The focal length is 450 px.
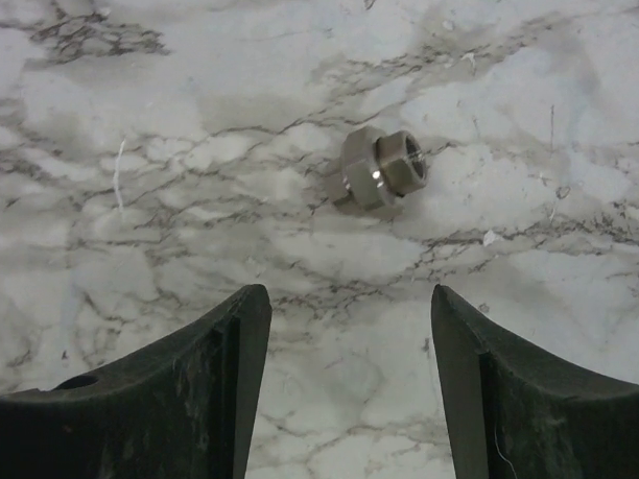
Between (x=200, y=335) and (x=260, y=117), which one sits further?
(x=260, y=117)

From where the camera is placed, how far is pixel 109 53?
238 mm

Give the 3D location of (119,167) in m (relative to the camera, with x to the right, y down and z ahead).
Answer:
(-0.102, -0.037, 0.243)

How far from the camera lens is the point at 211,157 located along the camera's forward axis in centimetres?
23.7

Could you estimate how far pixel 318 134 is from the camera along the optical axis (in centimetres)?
23.0

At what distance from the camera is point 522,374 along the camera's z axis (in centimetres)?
7.2

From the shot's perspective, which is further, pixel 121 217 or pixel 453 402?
pixel 121 217

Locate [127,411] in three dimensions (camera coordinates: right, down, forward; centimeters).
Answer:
(-2.6, 2.4, 6.5)

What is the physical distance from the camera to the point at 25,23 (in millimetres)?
241

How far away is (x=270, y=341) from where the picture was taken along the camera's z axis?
0.795 feet

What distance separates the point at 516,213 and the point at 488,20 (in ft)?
0.320

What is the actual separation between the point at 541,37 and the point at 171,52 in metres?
0.185

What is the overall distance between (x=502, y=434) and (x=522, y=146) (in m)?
0.186

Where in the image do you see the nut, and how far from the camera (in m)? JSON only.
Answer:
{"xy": [383, 168], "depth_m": 0.192}

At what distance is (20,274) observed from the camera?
254 mm

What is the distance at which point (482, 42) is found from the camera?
0.714ft

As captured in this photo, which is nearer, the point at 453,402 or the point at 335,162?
the point at 453,402

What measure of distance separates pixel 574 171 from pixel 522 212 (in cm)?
3.4
